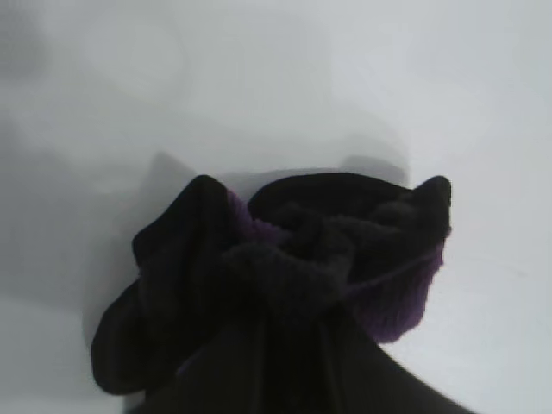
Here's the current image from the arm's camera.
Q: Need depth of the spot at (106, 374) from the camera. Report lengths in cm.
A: 14.6 centimeters
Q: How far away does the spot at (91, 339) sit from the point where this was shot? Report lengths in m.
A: 0.159 meters
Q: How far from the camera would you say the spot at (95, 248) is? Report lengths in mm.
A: 162 millimeters
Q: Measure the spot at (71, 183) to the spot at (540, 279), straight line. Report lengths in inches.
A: 7.7 inches
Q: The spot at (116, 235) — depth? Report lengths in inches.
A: 6.4 inches
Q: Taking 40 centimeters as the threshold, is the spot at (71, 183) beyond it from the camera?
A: no
